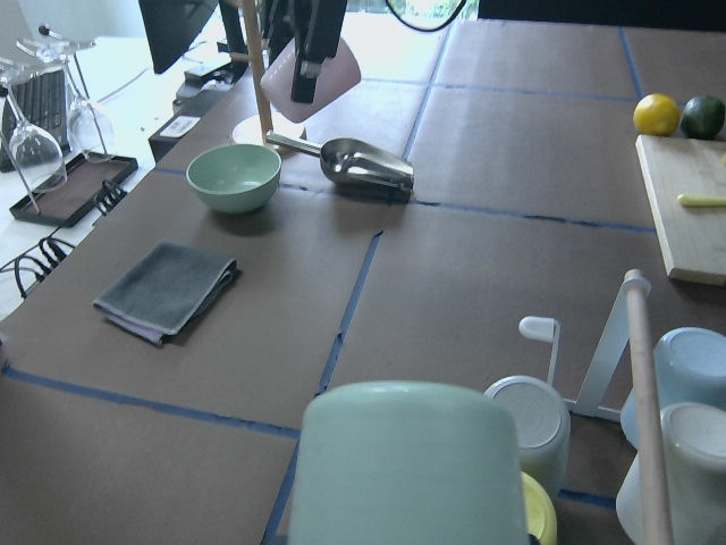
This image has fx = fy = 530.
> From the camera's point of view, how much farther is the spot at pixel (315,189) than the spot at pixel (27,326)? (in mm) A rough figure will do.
195 mm
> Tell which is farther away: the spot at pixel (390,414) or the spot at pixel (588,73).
The spot at pixel (588,73)
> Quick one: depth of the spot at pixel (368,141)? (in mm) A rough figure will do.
918 mm
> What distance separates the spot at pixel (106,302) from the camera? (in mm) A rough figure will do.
623 mm
